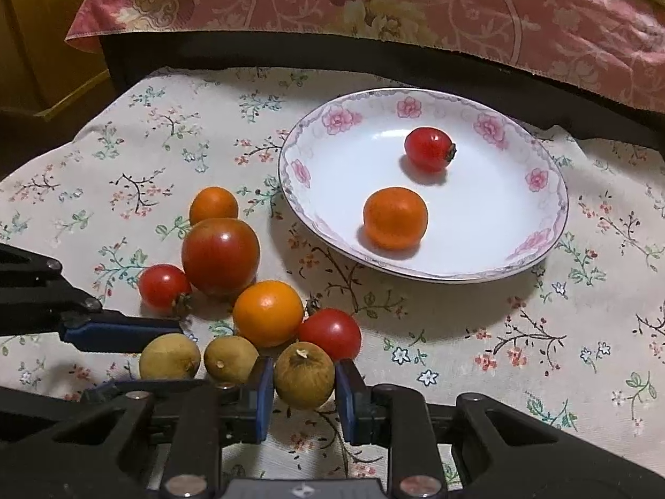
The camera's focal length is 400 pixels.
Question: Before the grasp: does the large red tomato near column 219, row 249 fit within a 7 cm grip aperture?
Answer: Yep.

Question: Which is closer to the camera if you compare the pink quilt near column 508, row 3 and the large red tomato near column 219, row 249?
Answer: large red tomato

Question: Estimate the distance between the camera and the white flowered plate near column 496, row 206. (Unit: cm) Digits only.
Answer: 23.7

